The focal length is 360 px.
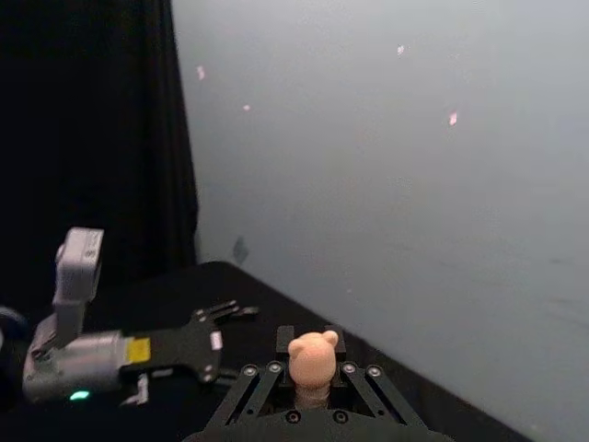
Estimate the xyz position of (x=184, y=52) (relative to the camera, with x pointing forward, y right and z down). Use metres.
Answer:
(0.884, -0.263, -0.415)

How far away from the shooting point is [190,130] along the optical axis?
0.938m

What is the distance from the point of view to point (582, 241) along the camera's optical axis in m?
0.355

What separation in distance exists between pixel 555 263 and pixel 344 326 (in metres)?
0.348

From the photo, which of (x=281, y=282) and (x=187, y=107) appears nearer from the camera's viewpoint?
(x=281, y=282)

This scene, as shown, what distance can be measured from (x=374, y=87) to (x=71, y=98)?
2.242ft

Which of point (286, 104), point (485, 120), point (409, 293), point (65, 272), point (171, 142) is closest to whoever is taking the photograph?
point (65, 272)

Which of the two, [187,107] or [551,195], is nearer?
[551,195]

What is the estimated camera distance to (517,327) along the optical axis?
41.6 cm

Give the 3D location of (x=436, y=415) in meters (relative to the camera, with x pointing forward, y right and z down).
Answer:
(0.450, 0.182, 0.244)

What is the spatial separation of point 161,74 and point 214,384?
2.558 feet

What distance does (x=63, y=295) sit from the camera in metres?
0.264

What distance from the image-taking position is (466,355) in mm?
471

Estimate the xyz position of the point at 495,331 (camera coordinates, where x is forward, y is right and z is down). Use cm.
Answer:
(43.6, 24.7, 13.4)

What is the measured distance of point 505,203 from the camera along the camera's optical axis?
15.82 inches

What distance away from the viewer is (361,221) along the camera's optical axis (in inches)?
22.27

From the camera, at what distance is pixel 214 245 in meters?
0.962

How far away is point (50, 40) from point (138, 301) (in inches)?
22.85

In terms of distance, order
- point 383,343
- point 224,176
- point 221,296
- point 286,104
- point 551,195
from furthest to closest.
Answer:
point 224,176
point 221,296
point 286,104
point 383,343
point 551,195

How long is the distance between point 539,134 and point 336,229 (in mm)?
319

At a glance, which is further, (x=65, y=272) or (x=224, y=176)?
(x=224, y=176)

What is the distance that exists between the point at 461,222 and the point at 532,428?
25.6 centimetres

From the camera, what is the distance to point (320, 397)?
5.21 inches
